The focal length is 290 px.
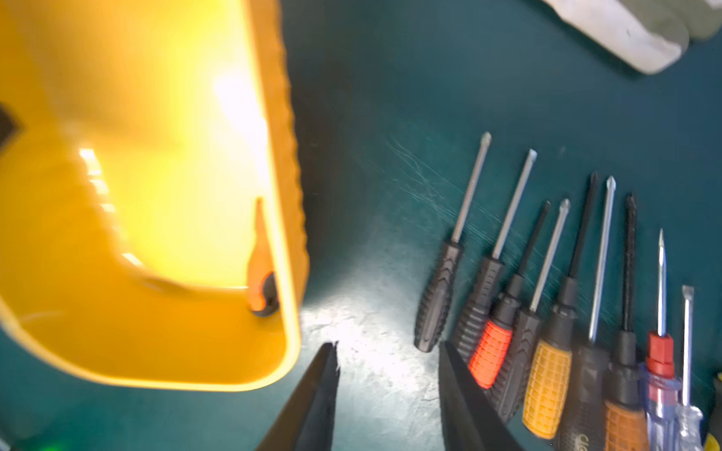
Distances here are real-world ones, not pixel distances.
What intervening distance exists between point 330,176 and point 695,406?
0.906 feet

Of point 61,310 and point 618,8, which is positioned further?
point 61,310

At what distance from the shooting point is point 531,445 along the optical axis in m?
0.209

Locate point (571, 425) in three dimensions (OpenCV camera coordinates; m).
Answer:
(0.131, 0.115, 0.182)

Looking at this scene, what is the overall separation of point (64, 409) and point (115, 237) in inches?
7.52

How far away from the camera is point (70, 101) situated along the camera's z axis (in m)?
0.184

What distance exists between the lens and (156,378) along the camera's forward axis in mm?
187

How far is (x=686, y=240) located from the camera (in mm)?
174

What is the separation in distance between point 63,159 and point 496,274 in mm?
281

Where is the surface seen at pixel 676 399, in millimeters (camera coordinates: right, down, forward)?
(192, 98, 174)

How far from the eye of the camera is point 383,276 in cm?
21.9

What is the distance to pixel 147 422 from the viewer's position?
0.911 ft

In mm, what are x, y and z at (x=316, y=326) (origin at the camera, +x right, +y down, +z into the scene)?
(-33, 71, 234)

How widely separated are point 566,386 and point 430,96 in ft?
0.650

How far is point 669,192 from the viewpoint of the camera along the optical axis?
6.83 inches

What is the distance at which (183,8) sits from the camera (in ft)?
0.538

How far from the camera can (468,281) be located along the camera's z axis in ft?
0.677

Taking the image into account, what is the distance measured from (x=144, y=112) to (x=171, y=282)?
115 mm

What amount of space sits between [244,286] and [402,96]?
0.175m
